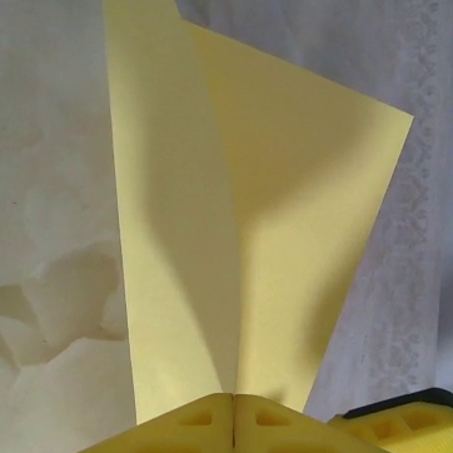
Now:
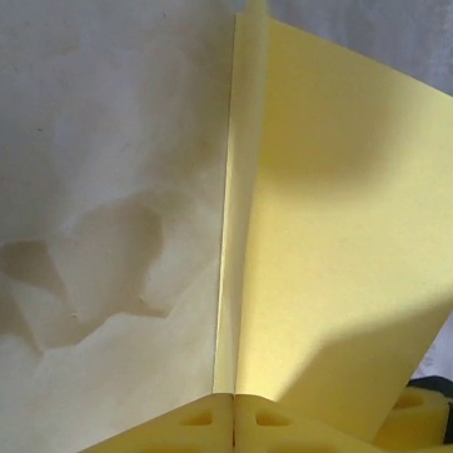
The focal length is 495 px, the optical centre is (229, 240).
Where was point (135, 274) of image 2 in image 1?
[95, 307]
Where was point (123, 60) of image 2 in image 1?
[79, 144]
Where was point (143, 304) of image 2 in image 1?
[102, 330]
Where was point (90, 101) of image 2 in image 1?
[53, 178]
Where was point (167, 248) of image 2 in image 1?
[121, 285]
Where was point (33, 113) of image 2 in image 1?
[9, 191]
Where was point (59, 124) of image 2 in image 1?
[29, 197]
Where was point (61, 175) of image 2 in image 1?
[32, 235]
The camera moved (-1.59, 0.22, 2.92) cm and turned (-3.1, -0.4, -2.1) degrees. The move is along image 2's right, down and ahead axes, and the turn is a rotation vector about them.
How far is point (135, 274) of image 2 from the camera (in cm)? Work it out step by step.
Same point in image 1: (95, 307)
Lens distortion: small
Without the rotation = (95, 307) rotated by (3.1, 0.4, 2.1) degrees = (98, 275)
Disparity in x = 98 - 135 = -37 px
Pixels from centre = 98 - 229 = -131 px
Depth = (focal length · move right - pixels from centre · move ahead) / disparity = (495 · (-1.59) - (-131) · 2.92) / (-37) = (-787.05 - (-382.52)) / (-37) = -404.53 / (-37) = 10.9 cm
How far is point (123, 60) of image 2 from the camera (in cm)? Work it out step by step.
Same point in image 1: (79, 144)
Lens distortion: small
Without the rotation = (79, 144) rotated by (3.1, 0.4, 2.1) degrees = (85, 111)
Disparity in y = 111 - 60 = 51 px
Pixels from centre = 111 - 240 = -129 px
Depth = (focal length · move down - pixels from centre · move ahead) / disparity = (495 · 0.22 - (-129) · 2.92) / 51 = (108.9 - (-376.68)) / 51 = 485.58 / 51 = 9.5 cm
